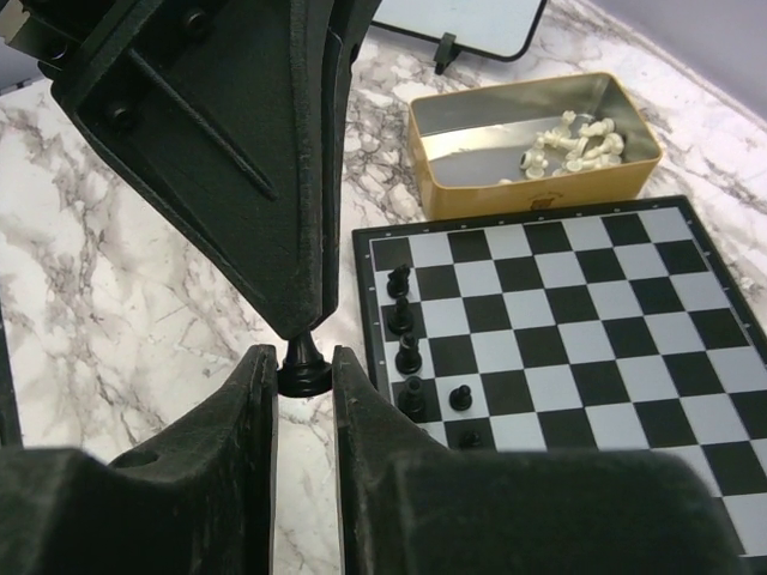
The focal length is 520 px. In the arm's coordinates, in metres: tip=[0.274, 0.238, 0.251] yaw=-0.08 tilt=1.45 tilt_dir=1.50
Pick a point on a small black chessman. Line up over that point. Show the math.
Small black chessman: at (301, 361)
Where the gripper would land: (306, 356)
Error right in the picture: about -0.002 m
Error up in the picture: about -0.004 m
Picture right, in the arm's axes = (cos(yaw), sin(yaw)) = (cos(-0.08), sin(-0.08)) = (0.997, -0.080)
Picture up, in the arm's axes = (-sin(yaw), cos(yaw)) = (0.080, 0.997)
Move = error right * picture right + error up * picture up = -0.002 * (0.997, -0.080) + (-0.004) * (0.080, 0.997) = (-0.002, -0.004) m
New position = tip + move = (0.274, 0.238) + (-0.002, -0.004) = (0.272, 0.234) m
Distance to move = sqrt((-0.002)^2 + (-0.004)^2) = 0.004 m
Lined up already (within 0.02 m)? 0.004 < 0.02, so yes
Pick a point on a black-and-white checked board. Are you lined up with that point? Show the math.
Black-and-white checked board: at (592, 347)
Where the gripper would land: (306, 356)
Error right in the picture: about 0.184 m
Error up in the picture: about 0.103 m
Picture right, in the arm's axes = (cos(yaw), sin(yaw)) = (cos(-0.08), sin(-0.08)) = (0.997, -0.080)
Picture up, in the arm's axes = (-sin(yaw), cos(yaw)) = (0.080, 0.997)
Move = error right * picture right + error up * picture up = 0.184 * (0.997, -0.080) + 0.103 * (0.080, 0.997) = (0.192, 0.088) m
New position = tip + move = (0.274, 0.238) + (0.192, 0.088) = (0.466, 0.326) m
Distance to move = sqrt(0.192^2 + 0.088^2) = 0.211 m
Lined up (within 0.02 m)? 0.211 >= 0.02, so no
